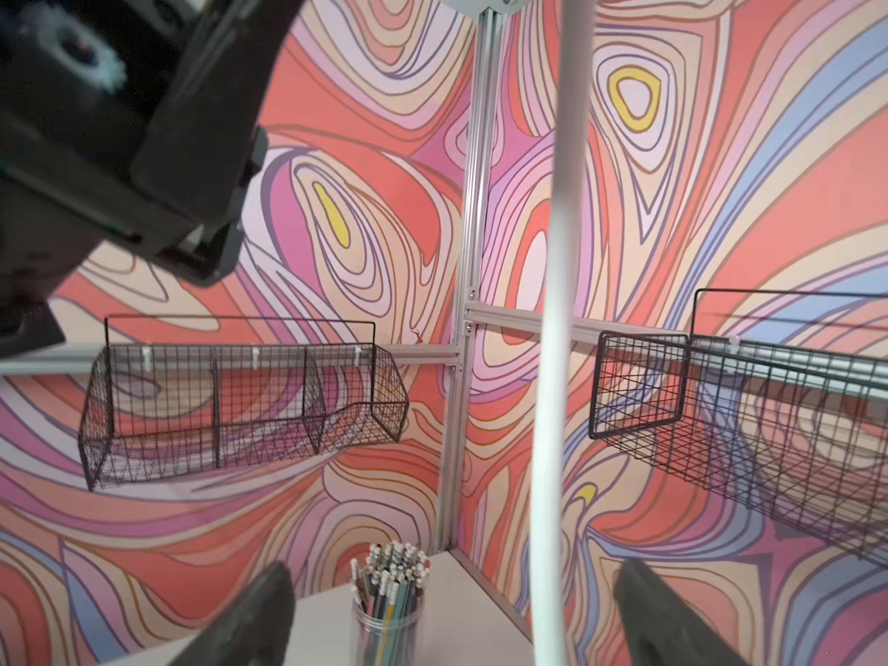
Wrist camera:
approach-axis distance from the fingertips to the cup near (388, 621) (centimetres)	19.9
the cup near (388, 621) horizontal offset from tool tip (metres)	0.070 left
